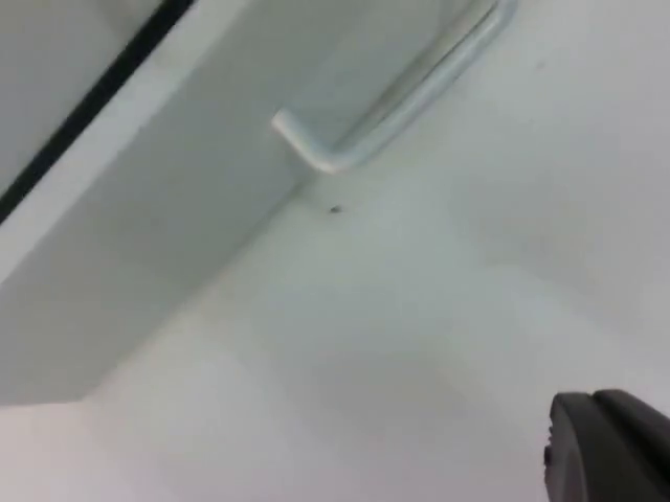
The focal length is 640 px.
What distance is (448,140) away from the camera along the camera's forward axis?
21.9cm

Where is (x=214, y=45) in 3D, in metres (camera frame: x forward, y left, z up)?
(0.156, 0.030, 0.052)

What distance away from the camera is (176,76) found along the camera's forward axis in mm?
157

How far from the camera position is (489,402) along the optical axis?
0.205 meters

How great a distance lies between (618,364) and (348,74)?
0.392ft

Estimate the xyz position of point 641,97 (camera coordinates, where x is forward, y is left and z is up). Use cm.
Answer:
(19.8, -9.2, 5.0)

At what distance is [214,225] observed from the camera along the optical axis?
0.215 metres

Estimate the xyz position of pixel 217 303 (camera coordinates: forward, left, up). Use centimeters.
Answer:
(24.5, 4.6, -1.6)

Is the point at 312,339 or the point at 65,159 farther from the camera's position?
the point at 312,339

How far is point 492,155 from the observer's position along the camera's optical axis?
0.700 ft

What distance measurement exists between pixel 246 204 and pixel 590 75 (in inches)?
4.66

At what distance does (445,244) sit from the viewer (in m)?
0.216

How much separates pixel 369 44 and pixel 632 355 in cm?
12.1

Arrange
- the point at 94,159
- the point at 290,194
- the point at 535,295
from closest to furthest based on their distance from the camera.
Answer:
the point at 94,159
the point at 535,295
the point at 290,194

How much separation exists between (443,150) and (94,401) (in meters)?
0.169

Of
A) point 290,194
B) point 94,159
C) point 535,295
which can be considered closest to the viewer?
point 94,159

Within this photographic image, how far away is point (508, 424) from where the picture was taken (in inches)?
7.93

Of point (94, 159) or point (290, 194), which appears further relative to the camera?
point (290, 194)

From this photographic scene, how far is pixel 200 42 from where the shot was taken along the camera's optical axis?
6.12 inches

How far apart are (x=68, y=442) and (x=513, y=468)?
0.175 metres

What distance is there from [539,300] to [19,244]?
0.496 ft

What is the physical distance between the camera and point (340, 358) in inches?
8.82

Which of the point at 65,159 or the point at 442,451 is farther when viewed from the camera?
the point at 442,451
